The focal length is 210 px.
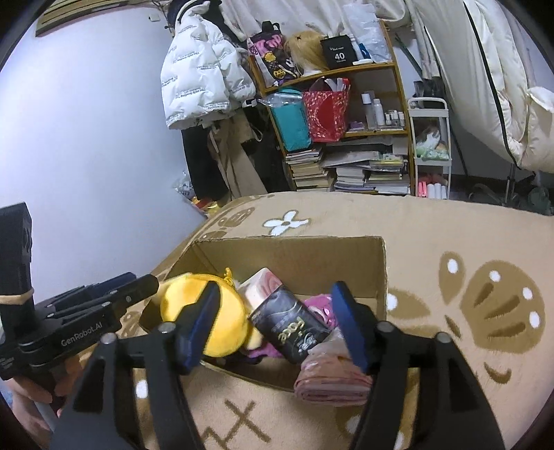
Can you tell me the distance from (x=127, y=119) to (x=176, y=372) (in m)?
1.374

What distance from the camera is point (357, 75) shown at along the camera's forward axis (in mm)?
849

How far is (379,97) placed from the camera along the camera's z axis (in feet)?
2.889

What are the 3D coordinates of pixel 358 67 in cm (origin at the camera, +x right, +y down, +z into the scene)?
(35.9, -71.2, 68.3)

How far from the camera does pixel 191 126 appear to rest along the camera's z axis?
2.880 ft

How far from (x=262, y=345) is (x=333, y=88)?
3.119 feet

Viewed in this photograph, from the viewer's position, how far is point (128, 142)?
36.96 inches

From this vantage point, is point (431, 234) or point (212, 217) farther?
point (212, 217)

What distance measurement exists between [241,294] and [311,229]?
0.766ft

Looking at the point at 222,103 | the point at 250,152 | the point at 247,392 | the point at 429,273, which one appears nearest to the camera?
the point at 247,392

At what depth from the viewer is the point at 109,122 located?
81.3 cm

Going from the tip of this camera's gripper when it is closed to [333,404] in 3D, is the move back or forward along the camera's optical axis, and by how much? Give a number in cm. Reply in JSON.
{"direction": "back", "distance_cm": 4.5}

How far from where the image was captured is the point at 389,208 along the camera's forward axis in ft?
1.303

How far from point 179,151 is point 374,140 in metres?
1.145

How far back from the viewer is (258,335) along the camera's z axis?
0.187 meters

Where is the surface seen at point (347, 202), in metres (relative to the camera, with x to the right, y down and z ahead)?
(0.159, -0.061, 0.458)

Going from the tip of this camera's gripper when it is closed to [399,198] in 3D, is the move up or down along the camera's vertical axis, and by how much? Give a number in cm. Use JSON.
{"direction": "up", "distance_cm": 10.5}

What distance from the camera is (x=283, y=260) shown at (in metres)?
0.249

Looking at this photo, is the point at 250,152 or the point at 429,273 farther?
the point at 250,152

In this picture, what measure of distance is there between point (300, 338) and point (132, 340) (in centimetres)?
13.9

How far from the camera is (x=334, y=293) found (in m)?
0.110

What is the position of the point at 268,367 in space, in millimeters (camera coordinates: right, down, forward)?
(-9, 166, 221)

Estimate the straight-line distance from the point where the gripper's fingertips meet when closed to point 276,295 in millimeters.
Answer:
61

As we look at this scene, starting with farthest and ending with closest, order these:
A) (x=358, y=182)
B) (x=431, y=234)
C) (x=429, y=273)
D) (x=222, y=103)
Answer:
(x=358, y=182)
(x=222, y=103)
(x=431, y=234)
(x=429, y=273)

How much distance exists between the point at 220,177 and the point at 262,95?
514 millimetres

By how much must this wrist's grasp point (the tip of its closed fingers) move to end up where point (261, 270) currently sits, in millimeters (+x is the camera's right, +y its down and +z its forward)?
(-18, 13, 127)
